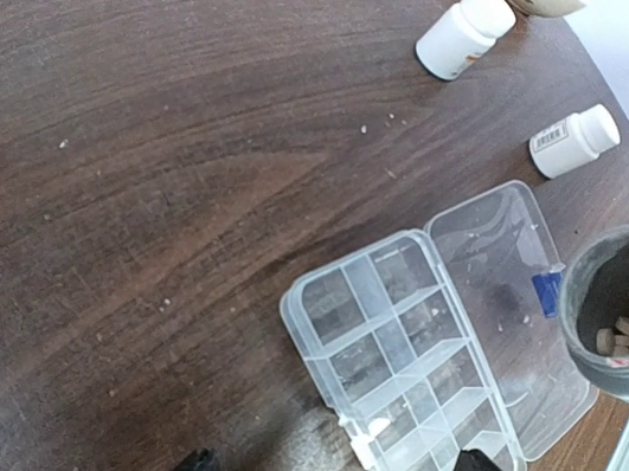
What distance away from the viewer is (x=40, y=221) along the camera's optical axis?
115 mm

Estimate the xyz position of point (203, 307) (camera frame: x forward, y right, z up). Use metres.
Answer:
(0.130, -0.038, -0.024)

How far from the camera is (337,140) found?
17.5 centimetres

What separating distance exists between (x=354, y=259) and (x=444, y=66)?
14.1cm

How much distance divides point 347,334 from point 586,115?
0.203 metres

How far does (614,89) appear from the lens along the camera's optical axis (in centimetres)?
44.0

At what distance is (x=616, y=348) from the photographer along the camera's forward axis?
103 millimetres

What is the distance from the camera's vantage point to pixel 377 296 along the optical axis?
0.156m

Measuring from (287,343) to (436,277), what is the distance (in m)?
0.067

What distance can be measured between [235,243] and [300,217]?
2.9cm

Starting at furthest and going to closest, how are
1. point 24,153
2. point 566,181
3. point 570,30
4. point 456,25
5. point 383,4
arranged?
point 570,30 > point 566,181 > point 383,4 > point 456,25 > point 24,153

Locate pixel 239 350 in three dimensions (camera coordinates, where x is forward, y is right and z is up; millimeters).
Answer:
(130, -26, -39)

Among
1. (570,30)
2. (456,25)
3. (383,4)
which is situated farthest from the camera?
(570,30)

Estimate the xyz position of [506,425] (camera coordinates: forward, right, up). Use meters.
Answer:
(0.151, 0.086, -0.085)

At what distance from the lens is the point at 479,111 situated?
0.232 m

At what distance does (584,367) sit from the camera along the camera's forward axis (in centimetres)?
9.7

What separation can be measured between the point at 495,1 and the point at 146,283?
217mm

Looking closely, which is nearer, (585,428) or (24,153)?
(24,153)

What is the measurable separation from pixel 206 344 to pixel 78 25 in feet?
0.487

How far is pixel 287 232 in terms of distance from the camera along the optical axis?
0.497 feet

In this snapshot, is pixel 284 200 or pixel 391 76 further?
pixel 391 76

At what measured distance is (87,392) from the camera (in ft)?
0.346

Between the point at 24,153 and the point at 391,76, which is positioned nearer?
the point at 24,153
